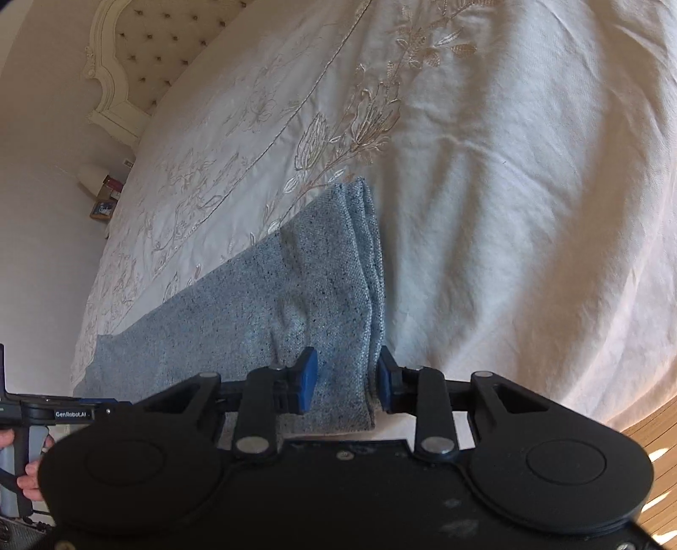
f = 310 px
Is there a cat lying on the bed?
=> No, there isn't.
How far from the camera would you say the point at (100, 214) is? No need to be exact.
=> 1680 mm
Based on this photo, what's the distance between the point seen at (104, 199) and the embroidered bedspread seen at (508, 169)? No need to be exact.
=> 2476 mm
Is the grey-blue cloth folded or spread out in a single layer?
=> Folded
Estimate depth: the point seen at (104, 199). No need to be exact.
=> 1714 mm
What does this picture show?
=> A black gripper with blue-tipped jaws holds the edge of a grey-blue cloth on a bed with a cream embroidered cover, while a hand holding another gripping device is partly visible at the left.
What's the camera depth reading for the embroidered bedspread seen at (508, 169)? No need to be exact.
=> 138 mm
